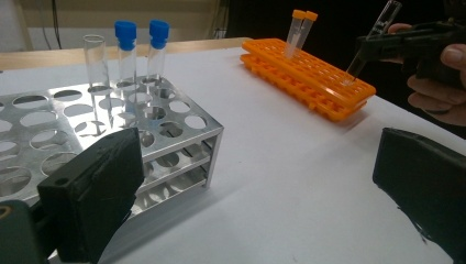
Check whether the blue cap seen at (159, 28) measures more than 0.03 m from side to side. (yes/no)
Answer: no
Depth-wise, which is further back, the blue cap seen at (159, 28) or the orange rack seen at (311, 79)?
Answer: orange rack
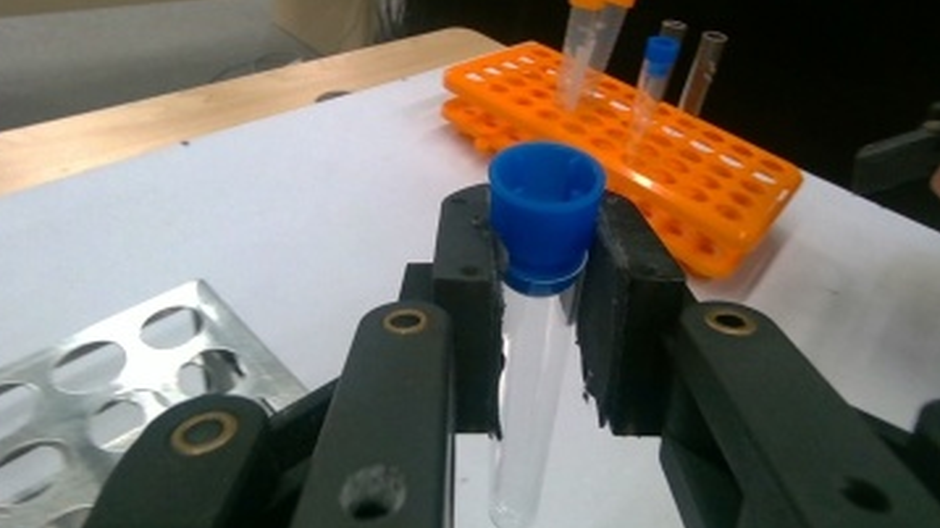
Depth-wise, which is further back, the orange rack seen at (710, 185) or the blue cap seen at (547, 177)?
Answer: orange rack
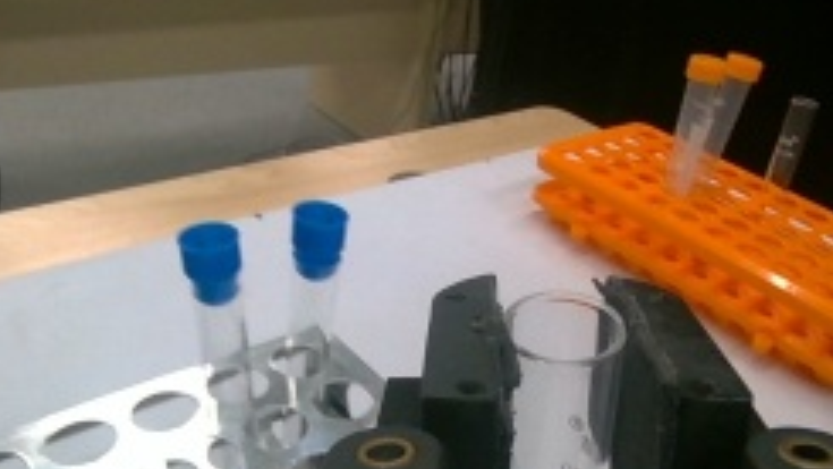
Depth-wise, which is further back, the blue cap seen at (209, 239) or the orange rack seen at (797, 280)?
Answer: orange rack
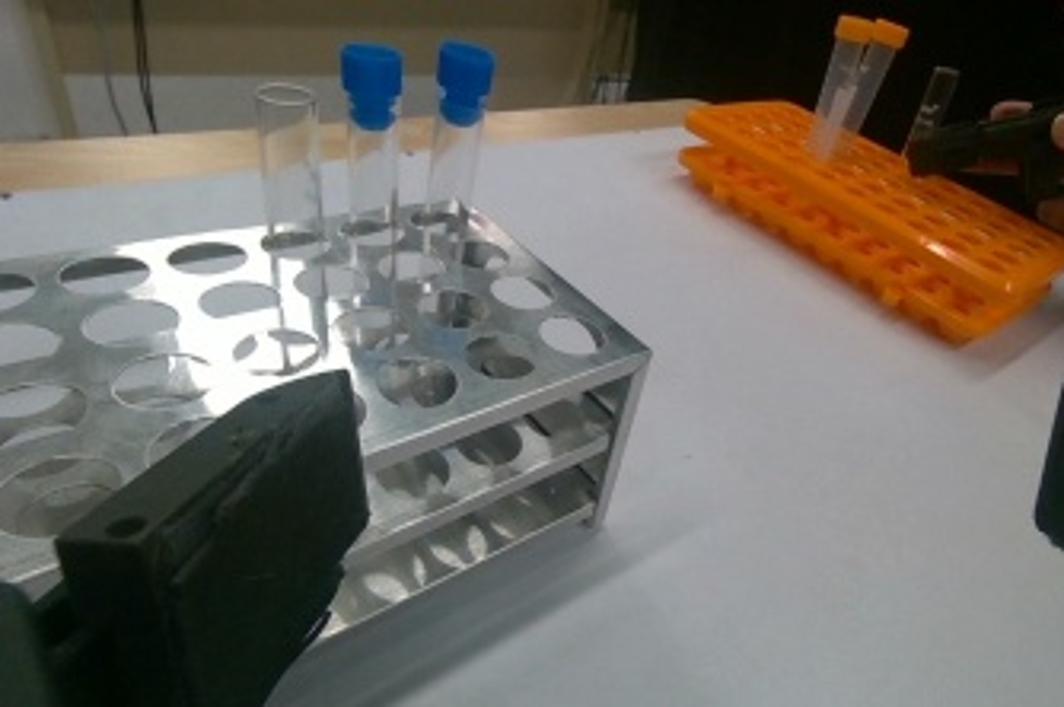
Depth-wise, which is further back, the orange rack seen at (957, 262) or the blue cap seen at (371, 62)?
Answer: orange rack
